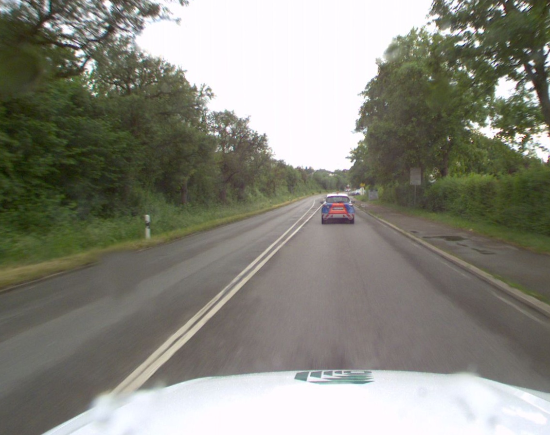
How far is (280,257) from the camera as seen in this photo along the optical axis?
10850mm

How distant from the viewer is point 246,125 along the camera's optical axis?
4490 cm

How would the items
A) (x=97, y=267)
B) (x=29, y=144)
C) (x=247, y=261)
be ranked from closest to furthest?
(x=247, y=261)
(x=97, y=267)
(x=29, y=144)

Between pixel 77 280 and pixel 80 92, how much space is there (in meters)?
13.3

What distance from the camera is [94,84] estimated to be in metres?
25.2

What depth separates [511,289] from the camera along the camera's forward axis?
671 cm

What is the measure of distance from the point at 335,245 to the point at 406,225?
7.80 metres

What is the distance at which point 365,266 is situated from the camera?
30.7 ft

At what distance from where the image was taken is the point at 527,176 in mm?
14430

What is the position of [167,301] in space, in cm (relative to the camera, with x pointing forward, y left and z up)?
(685, 145, -114)

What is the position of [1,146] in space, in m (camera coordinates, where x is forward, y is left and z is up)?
(16.13, 8.64, 2.31)

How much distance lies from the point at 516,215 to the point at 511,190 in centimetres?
93

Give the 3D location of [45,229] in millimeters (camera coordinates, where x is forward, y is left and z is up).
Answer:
(16650, 7453, -350)

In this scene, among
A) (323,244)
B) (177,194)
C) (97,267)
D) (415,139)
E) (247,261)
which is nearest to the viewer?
(247,261)

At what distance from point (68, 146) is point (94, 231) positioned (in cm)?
470

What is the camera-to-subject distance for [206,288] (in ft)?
25.0

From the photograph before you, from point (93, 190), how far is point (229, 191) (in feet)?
97.4

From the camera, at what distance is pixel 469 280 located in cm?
761

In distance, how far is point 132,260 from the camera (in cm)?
1237

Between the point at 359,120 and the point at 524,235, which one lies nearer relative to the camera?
the point at 524,235

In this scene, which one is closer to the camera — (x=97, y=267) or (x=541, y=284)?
(x=541, y=284)

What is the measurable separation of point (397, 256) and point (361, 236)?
526cm

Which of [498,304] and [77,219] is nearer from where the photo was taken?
[498,304]
